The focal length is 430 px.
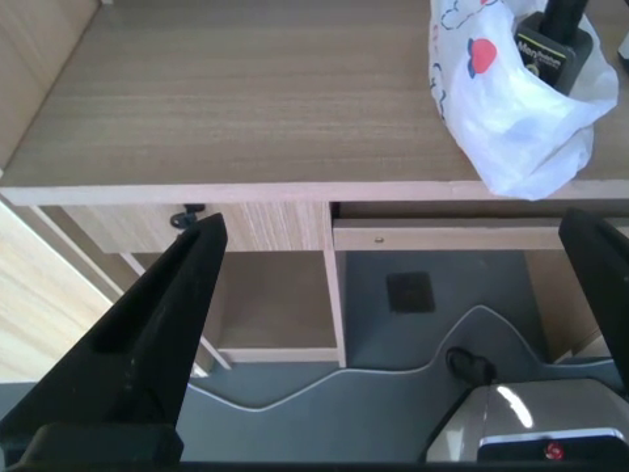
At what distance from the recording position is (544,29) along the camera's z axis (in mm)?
358

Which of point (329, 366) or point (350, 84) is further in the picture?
point (329, 366)

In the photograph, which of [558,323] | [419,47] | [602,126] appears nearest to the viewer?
[602,126]

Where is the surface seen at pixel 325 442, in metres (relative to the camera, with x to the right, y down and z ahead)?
(0.026, 0.449, 0.926)

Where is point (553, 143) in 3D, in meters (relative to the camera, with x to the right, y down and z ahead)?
(0.198, -0.076, 0.339)

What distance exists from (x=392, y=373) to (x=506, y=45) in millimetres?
827

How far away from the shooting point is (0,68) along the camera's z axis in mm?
448

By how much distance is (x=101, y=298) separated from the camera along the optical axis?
62.1 centimetres

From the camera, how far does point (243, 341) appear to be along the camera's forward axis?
0.946m

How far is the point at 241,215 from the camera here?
0.480 meters

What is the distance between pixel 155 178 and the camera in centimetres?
42.3

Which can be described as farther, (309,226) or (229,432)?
(229,432)

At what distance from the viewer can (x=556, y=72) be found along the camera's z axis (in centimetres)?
36.9

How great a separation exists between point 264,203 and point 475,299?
2.587 feet

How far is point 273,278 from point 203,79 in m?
0.595

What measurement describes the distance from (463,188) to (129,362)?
37.6 cm

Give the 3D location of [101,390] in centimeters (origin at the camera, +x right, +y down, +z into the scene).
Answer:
(-3.6, 2.6, 7.6)

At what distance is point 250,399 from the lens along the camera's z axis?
3.250 feet

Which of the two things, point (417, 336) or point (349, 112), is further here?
point (417, 336)

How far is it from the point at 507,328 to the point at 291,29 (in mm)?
843

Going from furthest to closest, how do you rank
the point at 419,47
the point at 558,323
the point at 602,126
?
the point at 558,323, the point at 419,47, the point at 602,126

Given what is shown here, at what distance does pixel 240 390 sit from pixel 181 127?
718 mm

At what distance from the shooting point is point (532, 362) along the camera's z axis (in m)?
0.966
